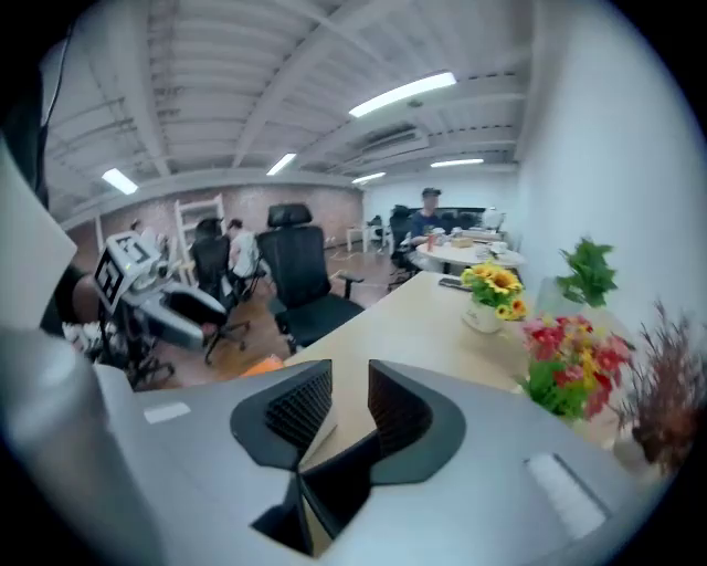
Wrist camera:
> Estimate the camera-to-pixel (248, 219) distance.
152.7 in
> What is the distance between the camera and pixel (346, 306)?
46.8 in
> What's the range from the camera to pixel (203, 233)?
42.5 in
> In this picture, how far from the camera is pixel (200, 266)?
43.8 in
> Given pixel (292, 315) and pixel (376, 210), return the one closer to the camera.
pixel (292, 315)
